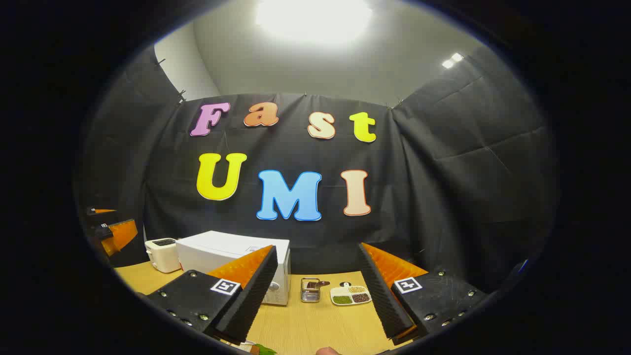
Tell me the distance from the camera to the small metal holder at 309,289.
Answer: 466 millimetres
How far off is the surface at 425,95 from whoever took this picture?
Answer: 725 millimetres
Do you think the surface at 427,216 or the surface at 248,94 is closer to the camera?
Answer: The surface at 427,216
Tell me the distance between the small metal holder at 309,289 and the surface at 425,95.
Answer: 1357 millimetres
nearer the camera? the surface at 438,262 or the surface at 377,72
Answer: The surface at 438,262
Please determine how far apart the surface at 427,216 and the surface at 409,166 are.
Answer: 376 millimetres
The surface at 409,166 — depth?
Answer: 899 millimetres
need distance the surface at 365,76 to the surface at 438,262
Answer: 2493 millimetres
